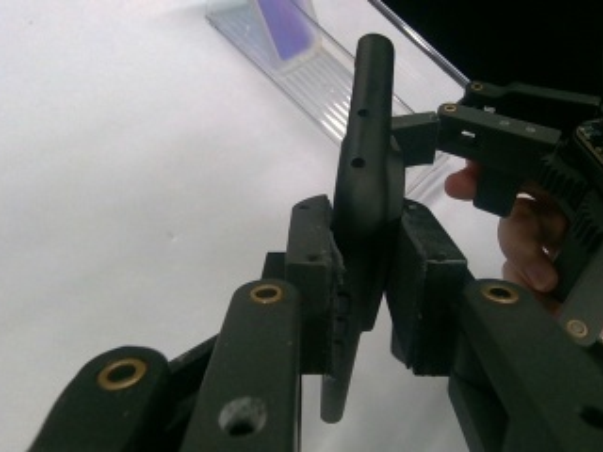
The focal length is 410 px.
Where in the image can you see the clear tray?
(321, 64)

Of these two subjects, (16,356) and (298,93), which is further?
(298,93)

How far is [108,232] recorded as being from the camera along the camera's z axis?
246 mm

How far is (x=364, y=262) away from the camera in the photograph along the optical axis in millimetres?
94

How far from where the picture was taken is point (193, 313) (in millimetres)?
240

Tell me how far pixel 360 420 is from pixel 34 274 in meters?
0.20

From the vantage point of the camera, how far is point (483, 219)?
1.239ft

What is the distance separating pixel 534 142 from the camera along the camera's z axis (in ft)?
0.54

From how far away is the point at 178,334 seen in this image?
0.23 meters

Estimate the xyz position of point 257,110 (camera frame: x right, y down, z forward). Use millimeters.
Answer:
(-37, -97, 341)

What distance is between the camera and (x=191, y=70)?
33.6 cm

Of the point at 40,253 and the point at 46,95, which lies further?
the point at 46,95

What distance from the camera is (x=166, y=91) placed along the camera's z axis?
1.038 ft

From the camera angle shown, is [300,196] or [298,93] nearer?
[300,196]

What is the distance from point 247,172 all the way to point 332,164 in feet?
0.25

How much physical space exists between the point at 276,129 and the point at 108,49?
141mm

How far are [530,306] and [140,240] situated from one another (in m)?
0.23

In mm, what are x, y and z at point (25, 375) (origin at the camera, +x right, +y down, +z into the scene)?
(-132, 72, 197)
